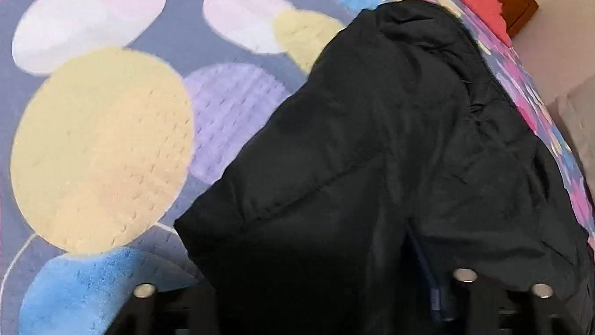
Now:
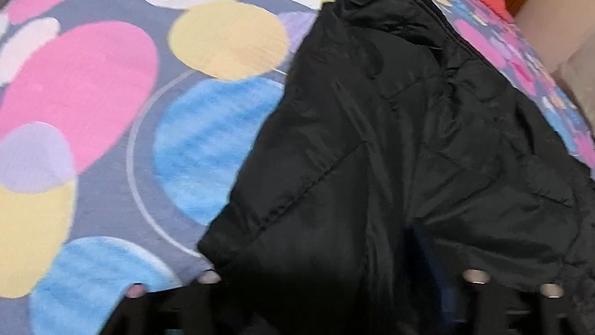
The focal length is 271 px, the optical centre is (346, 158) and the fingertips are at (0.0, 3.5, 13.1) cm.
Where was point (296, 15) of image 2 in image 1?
[223, 72]
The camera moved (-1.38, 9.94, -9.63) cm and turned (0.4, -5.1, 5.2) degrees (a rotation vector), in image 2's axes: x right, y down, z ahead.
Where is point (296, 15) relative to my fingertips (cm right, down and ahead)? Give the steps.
Same point in image 1: (223, 72)
Lens distortion: too large to triangulate
Estimated depth ≈ 23.8 cm
Right of the camera ≈ -4.9 cm
Down from the camera ≈ -14.1 cm
From the fingertips = (right, down, depth) - fingertips = (-4.9, -14.1, 23.8) - (0.0, 3.5, 13.1) = (-4.9, -17.6, 10.7) cm
Between the fingers? no
